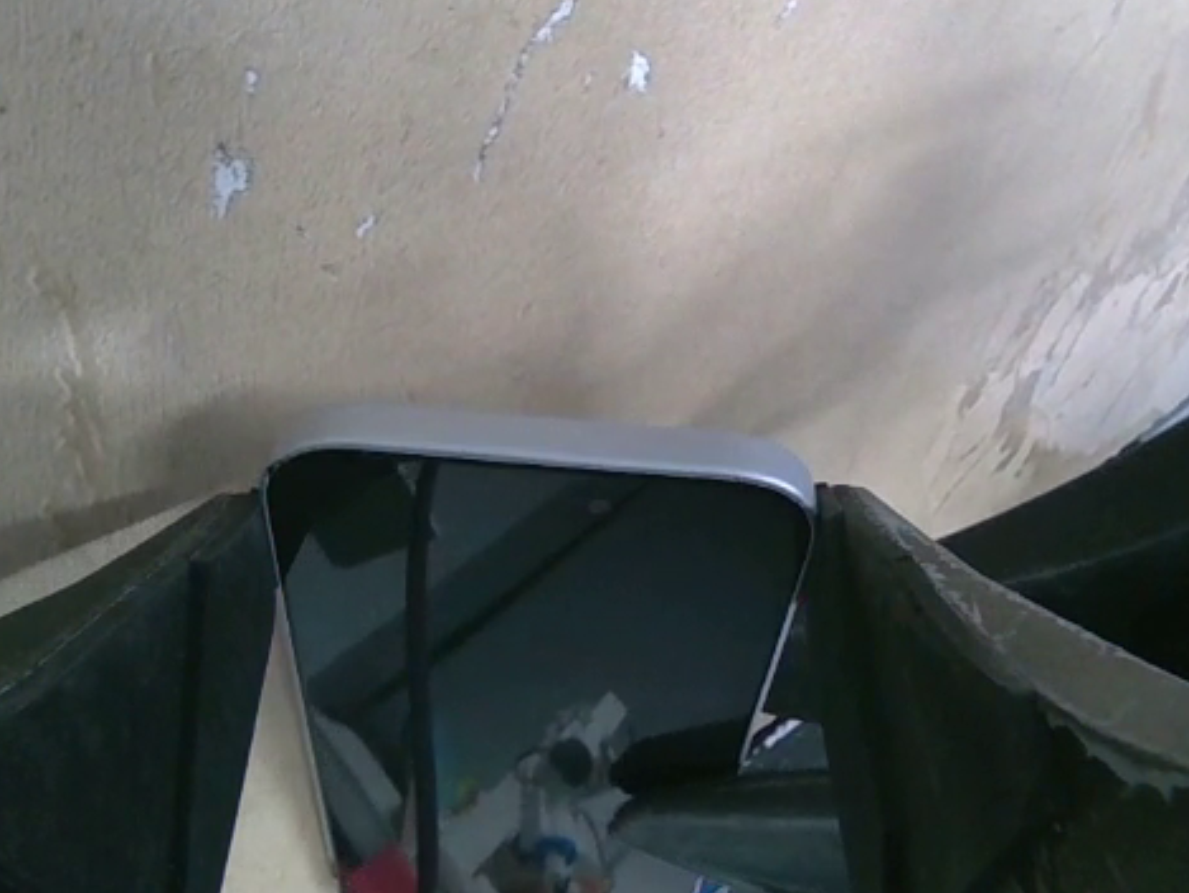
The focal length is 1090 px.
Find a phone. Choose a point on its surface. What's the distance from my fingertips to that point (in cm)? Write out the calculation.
Where the fingertips would meet: pixel (549, 512), depth ≈ 14.8 cm
Phone: pixel (541, 569), depth ≈ 14.7 cm
Forward = object depth − fingertip depth = 14.7 − 14.8 = -0.1 cm
Right of the fingertips ≈ -0.1 cm
Down from the fingertips ≈ 0.8 cm
Total distance = √(forward² + right² + down²) = √((-0.1)² + (-0.1)² + 0.8²) = 0.8 cm
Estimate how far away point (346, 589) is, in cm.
15.0
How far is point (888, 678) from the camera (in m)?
0.12
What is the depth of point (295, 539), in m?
0.14
